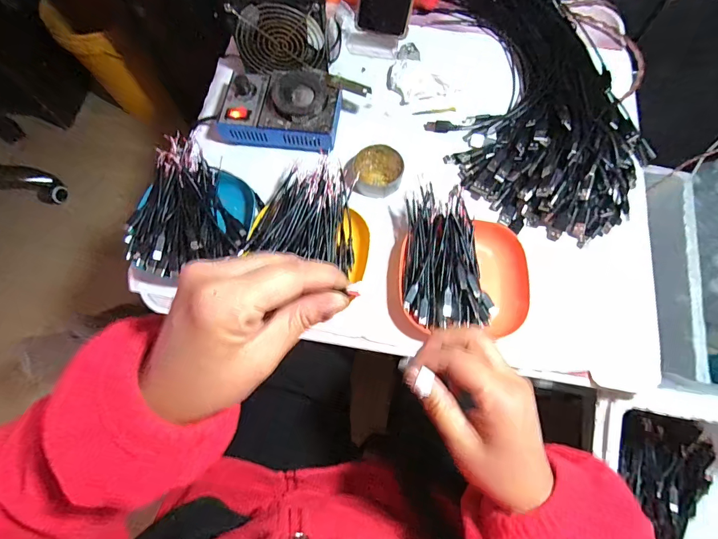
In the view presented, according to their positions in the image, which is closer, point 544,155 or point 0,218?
point 544,155

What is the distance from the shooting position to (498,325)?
1.365ft

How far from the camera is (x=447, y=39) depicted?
21.88 inches

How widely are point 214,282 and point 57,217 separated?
1547 millimetres

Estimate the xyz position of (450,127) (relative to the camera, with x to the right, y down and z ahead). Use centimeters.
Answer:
(12.4, -19.2, 51.4)

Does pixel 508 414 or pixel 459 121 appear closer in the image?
pixel 508 414

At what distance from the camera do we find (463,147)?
1.665 feet

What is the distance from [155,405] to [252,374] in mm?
50

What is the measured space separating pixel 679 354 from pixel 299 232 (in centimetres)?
74.7

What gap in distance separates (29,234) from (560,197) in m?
1.59

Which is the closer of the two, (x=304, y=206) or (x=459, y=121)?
(x=304, y=206)

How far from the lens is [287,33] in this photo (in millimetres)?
489

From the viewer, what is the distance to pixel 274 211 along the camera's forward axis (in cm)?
44.6

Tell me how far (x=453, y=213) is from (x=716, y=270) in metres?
0.68

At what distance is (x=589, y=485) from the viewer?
256 millimetres

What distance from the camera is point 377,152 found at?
1.612 ft

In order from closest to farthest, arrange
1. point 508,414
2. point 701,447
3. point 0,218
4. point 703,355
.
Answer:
point 508,414 < point 701,447 < point 703,355 < point 0,218

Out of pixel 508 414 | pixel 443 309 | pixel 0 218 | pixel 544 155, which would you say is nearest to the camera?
pixel 508 414

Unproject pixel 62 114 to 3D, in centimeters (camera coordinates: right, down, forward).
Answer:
(-95.0, -49.6, 121.5)

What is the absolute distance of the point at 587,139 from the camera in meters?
0.43

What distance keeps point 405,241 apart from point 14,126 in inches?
54.36

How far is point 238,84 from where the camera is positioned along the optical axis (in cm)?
49.8

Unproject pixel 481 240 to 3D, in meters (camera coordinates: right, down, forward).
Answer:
(0.145, -0.034, 0.451)
